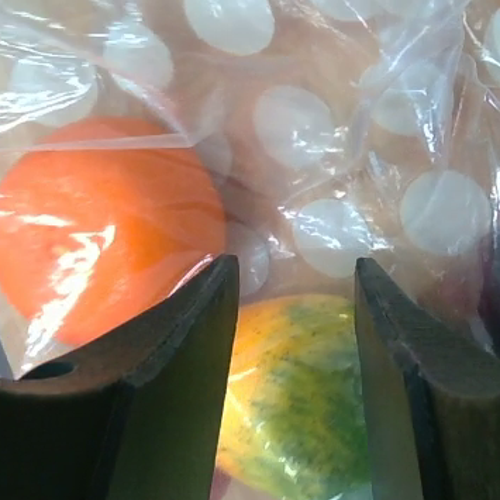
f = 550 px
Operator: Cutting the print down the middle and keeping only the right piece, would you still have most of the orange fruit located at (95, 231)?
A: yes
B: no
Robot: B: no
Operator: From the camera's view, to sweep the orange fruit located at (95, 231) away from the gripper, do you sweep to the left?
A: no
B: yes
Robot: B: yes
